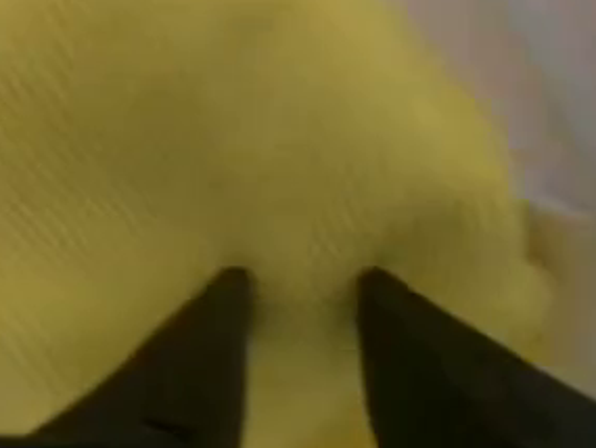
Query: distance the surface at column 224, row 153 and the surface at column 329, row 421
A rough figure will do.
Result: 5 cm
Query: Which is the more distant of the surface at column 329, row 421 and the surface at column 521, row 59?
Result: the surface at column 521, row 59
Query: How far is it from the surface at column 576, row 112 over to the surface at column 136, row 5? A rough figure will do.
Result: 12 cm
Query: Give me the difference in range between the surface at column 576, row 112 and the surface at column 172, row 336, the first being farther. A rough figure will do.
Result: 9 cm
